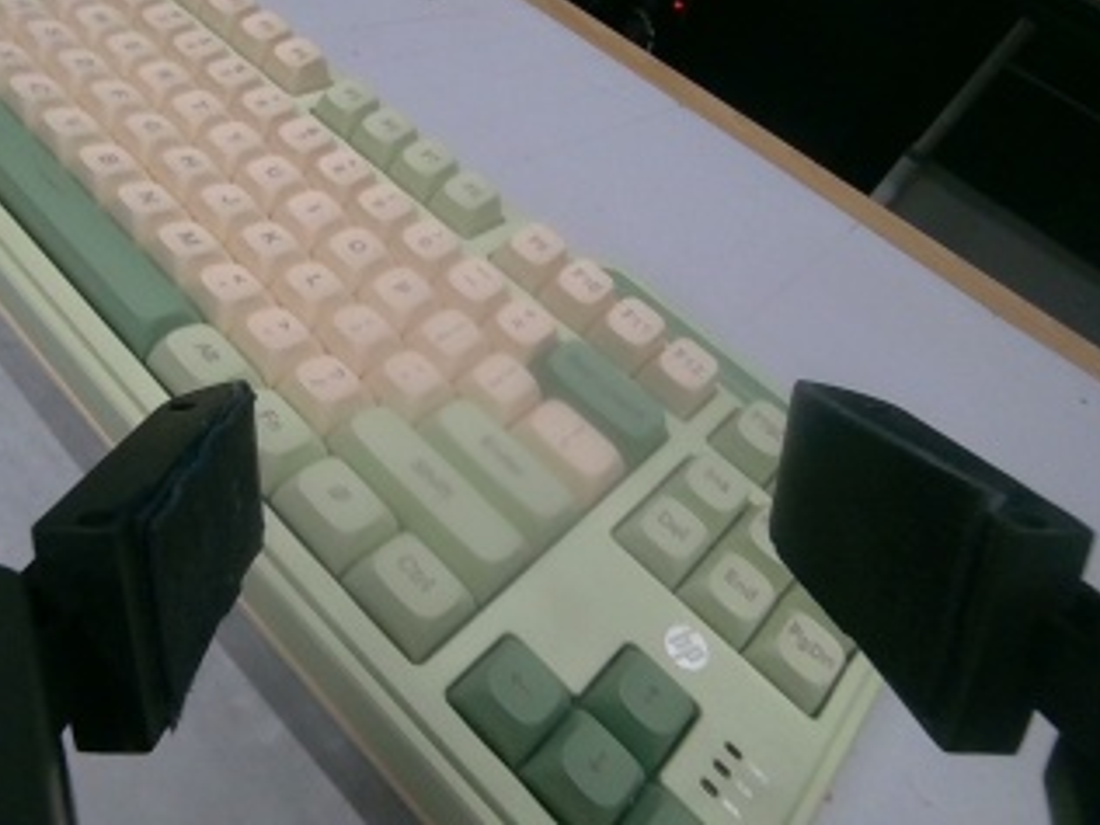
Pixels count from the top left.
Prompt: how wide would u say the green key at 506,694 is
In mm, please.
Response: 17mm or so.

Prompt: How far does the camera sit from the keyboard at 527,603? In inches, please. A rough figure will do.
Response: Close to 6in.

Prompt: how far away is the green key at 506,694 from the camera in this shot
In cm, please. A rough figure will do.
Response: Roughly 14cm from the viewpoint.

